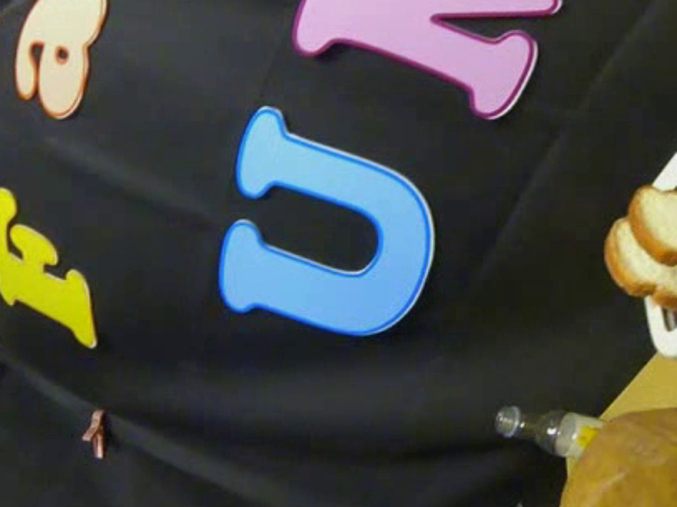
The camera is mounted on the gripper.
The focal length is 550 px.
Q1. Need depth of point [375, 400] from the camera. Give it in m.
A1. Approx. 0.830 metres.

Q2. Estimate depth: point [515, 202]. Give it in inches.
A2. Approx. 23.9 inches.

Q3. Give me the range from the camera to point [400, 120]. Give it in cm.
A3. Approx. 60.3 centimetres.

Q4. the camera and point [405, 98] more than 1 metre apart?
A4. No.

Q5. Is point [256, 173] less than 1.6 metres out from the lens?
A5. Yes.

